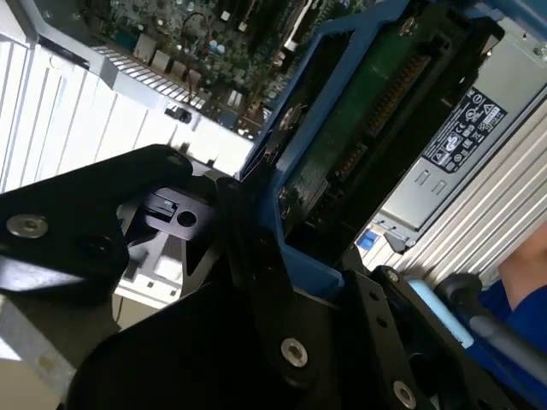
The distance from the camera to point (485,70) comes out to 0.259 m.
Of point (269,351) and point (154,164), the camera is farther from point (154,164).
From point (154,164) to point (38,125) it is 0.426 m.
Between point (508,301) and point (38,125), the greater distance from the camera belongs to point (508,301).
The estimated distance from point (269,351) to point (275,252) is 0.034 m.
Between point (508,301) and point (485,70), the distance is 0.655 m.
